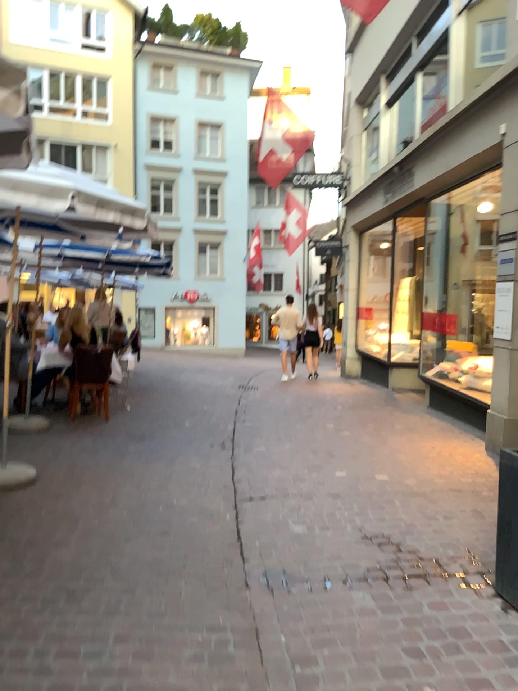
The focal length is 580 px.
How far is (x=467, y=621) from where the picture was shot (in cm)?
255

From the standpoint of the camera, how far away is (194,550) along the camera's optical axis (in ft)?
10.6

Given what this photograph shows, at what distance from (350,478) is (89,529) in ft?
6.90

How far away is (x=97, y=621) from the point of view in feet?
8.11

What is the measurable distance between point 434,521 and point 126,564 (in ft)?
6.32

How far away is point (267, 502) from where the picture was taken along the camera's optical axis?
408 centimetres

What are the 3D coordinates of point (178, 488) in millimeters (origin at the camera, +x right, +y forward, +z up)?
(-597, 4312, -1126)

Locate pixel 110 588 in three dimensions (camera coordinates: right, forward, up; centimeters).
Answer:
(-70, 276, -120)

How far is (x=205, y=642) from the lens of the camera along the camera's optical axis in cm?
236

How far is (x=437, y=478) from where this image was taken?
180 inches

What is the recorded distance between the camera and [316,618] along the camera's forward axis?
8.44 ft

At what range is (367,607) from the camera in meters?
2.66

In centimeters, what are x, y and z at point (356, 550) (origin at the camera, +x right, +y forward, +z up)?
(56, 327, -120)

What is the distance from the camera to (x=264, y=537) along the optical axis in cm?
347
